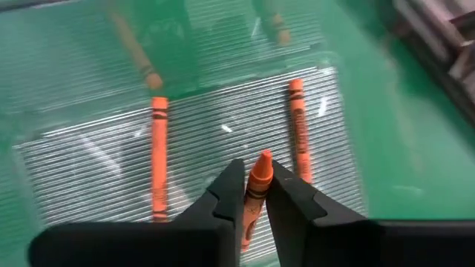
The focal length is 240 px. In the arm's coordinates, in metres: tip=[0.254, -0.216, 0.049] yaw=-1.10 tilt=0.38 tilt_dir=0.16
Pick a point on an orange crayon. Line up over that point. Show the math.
Orange crayon: pixel (255, 184)
Where the gripper would land: (242, 159)
Offset right in the picture ≈ -0.006 m, ignoring height (the point only appears right of the landing spot because of the viewpoint)
Offset up in the picture ≈ -0.001 m
Picture right, in the arm's axes = (cos(yaw), sin(yaw)) = (cos(-1.10), sin(-1.10)) = (0.454, -0.891)
Picture up, in the arm's axes = (-sin(yaw), cos(yaw)) = (0.891, 0.454)
Move = offset right × picture right + offset up × picture up = -0.006 × (0.454, -0.891) + (-0.001) × (0.891, 0.454) = (-0.004, 0.005) m
Goal = tip + move = (0.254, -0.216) + (-0.004, 0.005) = (0.250, -0.211) m
Length of the move = √((-0.004)² + 0.005²) = 0.006 m
Lined up before moving (within 0.02 m)? 0.006 < 0.02, so yes
